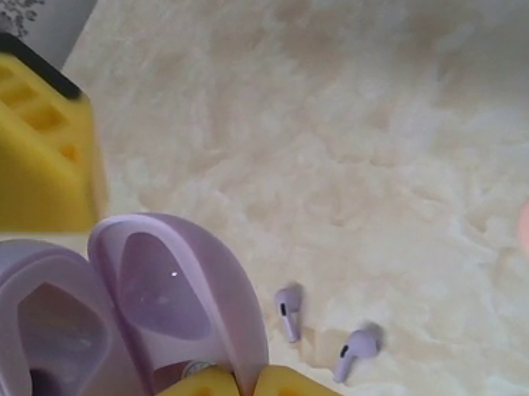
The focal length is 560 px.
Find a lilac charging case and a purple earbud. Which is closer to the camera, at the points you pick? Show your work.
Lilac charging case: at (40, 340), depth ≈ 9.3 cm
Purple earbud: at (289, 298), depth ≈ 34.5 cm
Depths: 9.3 < 34.5
Closer to the camera: lilac charging case
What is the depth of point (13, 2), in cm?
71.7
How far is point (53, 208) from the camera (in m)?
0.144
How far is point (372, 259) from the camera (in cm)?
32.7
